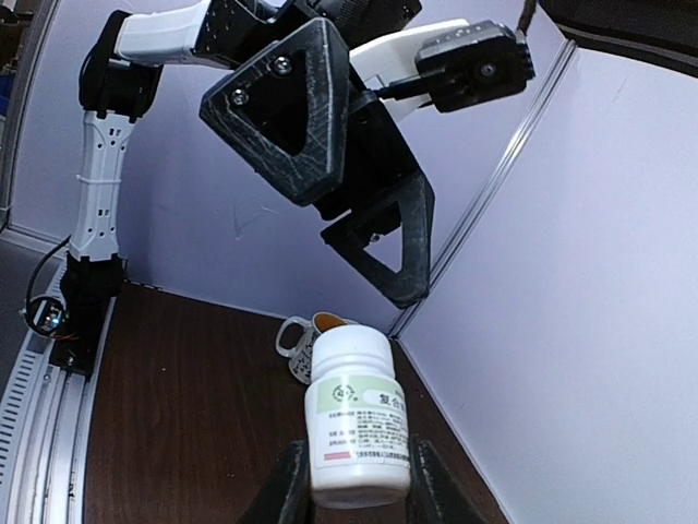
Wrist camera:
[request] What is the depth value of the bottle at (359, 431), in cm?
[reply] 8.2 cm
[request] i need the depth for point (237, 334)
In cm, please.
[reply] 68.4 cm
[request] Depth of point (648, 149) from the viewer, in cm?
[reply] 56.2 cm
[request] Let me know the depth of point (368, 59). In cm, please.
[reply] 16.8 cm
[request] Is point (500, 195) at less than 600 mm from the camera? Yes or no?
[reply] no
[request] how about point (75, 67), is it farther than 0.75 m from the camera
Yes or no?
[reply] no
